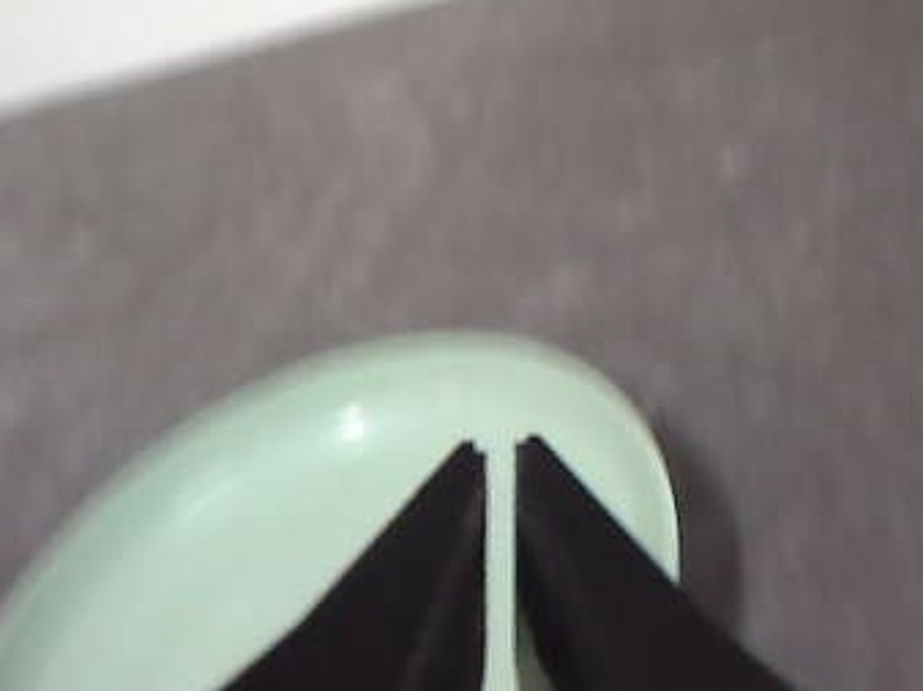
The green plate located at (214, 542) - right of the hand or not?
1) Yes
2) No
2)
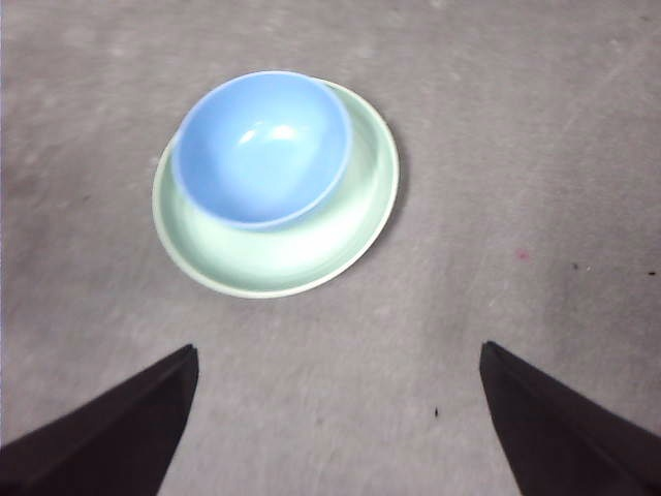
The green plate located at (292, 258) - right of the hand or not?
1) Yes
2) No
2)
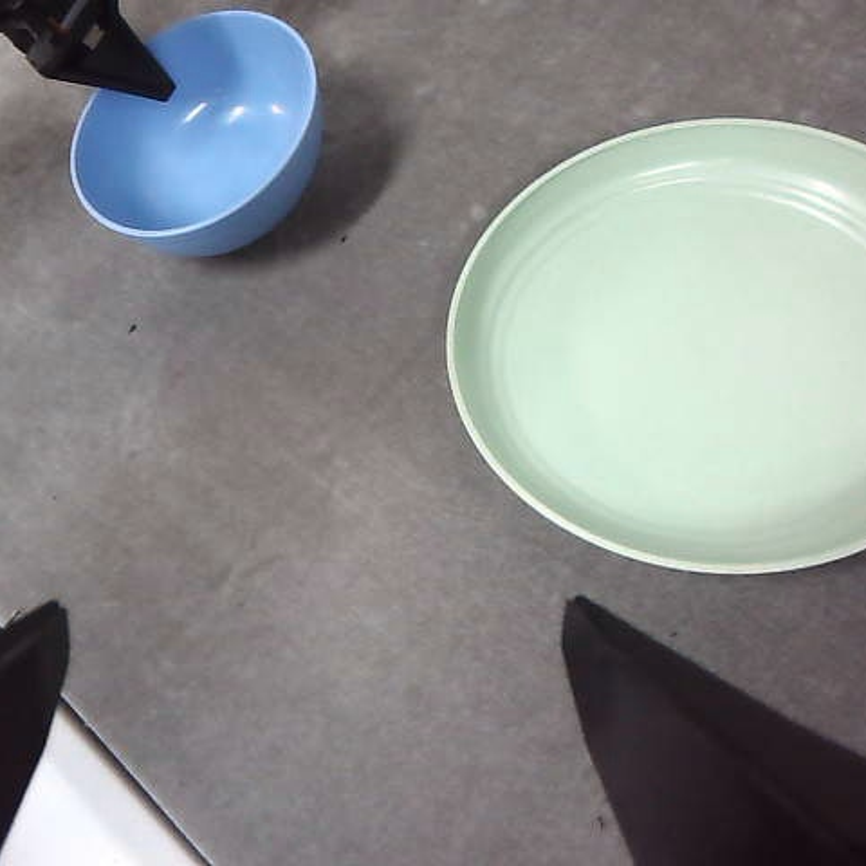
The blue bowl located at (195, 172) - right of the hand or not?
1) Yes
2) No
2)
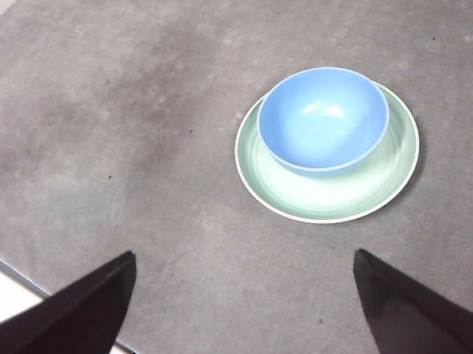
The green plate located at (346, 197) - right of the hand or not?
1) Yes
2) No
1)
